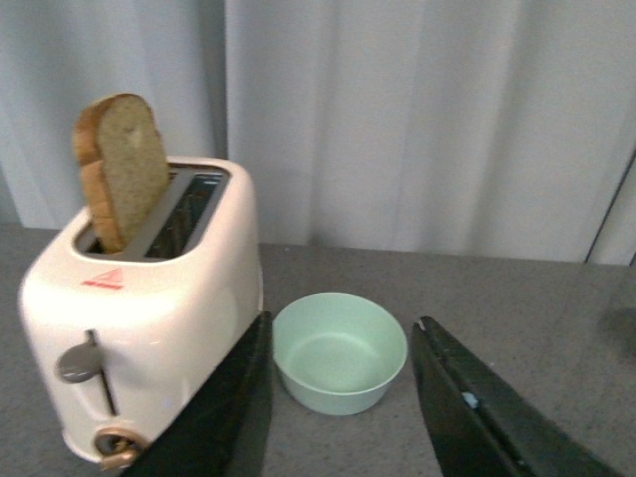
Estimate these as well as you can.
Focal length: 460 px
(1) how far the spot at (451, 33) from the spot at (617, 208)
(in cm)
Solution: approximately 30.1 cm
(2) Checking: how far is the spot at (389, 32) from my camera right now (cm)?
Solution: approximately 45.0 cm
(3) For this image, determine the depth of the spot at (383, 50). (in cm)
Solution: approximately 46.1 cm
(4) Tell me the distance from the viewpoint to the spot at (617, 208). (in cm)
Solution: approximately 55.9 cm
(5) Okay, the spot at (113, 280) versus the spot at (451, 33): which one's closer to the camera?
Solution: the spot at (113, 280)
